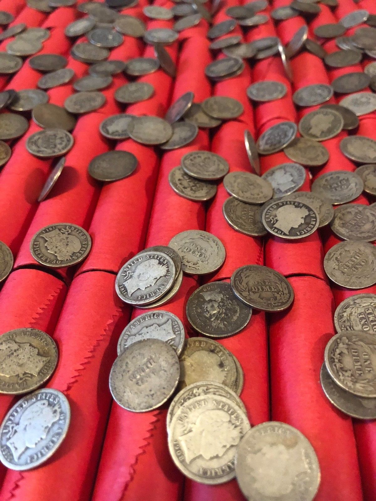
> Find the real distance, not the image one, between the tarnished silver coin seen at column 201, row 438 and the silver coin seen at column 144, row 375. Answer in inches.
0.7 in
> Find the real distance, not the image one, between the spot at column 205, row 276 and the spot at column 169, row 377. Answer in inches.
1.4 in
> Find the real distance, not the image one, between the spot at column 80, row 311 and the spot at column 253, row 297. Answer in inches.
1.7 in
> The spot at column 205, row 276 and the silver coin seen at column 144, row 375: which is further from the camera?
the spot at column 205, row 276
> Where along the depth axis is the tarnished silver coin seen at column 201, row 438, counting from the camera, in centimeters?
9.5 cm
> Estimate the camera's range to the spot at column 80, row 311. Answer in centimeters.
11.8 cm
